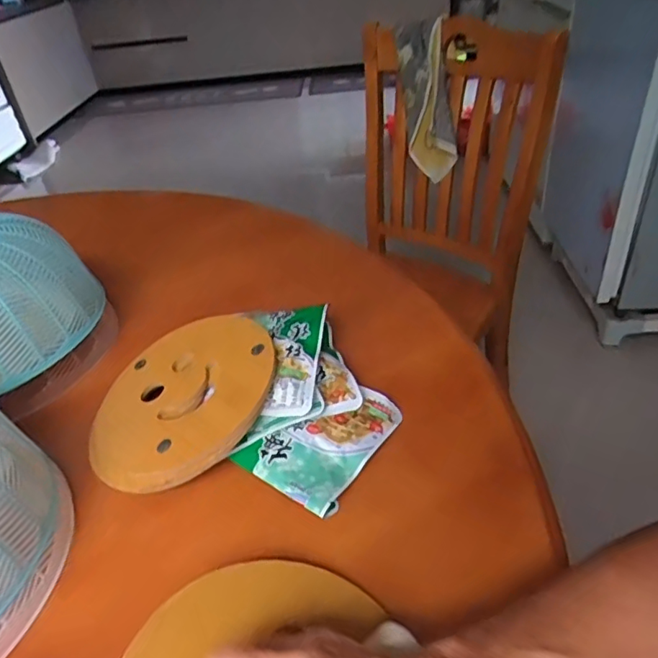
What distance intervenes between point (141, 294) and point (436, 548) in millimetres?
504

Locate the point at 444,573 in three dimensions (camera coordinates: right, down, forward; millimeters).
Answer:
(74, 157, 358)

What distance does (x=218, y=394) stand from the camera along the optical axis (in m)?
0.44

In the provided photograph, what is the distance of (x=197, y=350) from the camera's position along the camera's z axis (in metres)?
0.50

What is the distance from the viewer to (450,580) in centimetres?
35.4

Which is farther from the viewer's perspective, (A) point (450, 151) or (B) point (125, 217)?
(A) point (450, 151)

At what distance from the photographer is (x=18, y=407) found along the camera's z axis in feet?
1.64

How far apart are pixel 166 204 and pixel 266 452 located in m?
0.50

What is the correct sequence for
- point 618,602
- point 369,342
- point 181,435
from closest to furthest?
1. point 618,602
2. point 181,435
3. point 369,342

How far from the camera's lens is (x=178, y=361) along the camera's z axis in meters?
0.50

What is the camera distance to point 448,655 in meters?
0.26

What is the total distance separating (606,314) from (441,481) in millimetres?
1299

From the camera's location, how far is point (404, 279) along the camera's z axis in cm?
59.1

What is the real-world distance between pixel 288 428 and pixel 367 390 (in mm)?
80

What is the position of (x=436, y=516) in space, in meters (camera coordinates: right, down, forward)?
(0.076, 0.133, 0.395)

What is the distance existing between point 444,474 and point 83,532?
27.0 centimetres

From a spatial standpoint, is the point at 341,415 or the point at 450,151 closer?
the point at 341,415

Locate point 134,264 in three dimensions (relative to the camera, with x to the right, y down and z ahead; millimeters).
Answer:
(-255, -84, 731)

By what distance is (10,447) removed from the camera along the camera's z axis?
0.38 m

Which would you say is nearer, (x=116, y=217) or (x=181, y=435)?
(x=181, y=435)

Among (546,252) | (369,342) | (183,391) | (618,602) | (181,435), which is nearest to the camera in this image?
(618,602)

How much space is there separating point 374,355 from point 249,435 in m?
0.15

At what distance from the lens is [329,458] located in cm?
42.3
